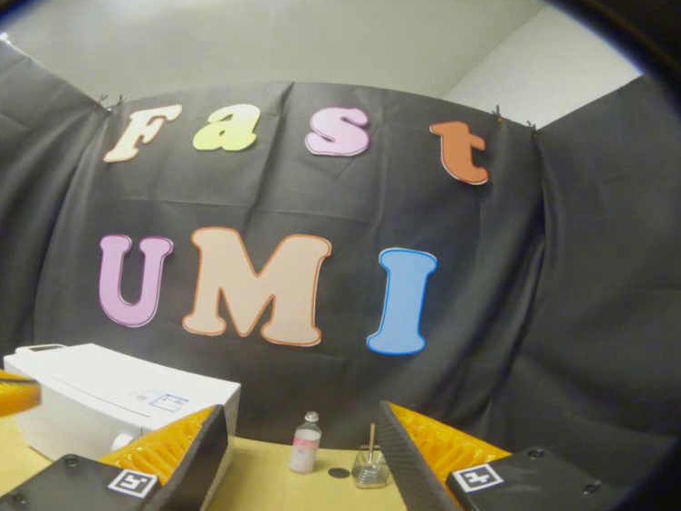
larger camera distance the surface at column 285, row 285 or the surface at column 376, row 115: the surface at column 376, row 115
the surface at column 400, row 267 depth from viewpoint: 724 millimetres
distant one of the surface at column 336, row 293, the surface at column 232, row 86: the surface at column 232, row 86
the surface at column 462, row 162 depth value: 770 millimetres
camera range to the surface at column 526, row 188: 746 millimetres
